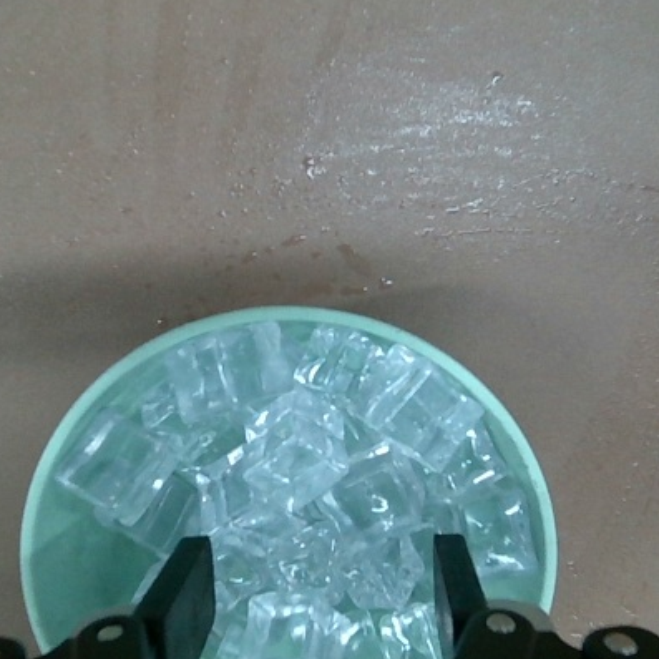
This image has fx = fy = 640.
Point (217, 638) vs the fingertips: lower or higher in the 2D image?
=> lower
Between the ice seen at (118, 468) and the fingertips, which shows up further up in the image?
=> the ice seen at (118, 468)
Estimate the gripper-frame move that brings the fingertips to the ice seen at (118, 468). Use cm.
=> left 5.2 centimeters, then up 2.4 centimeters, then forward 0.4 centimeters
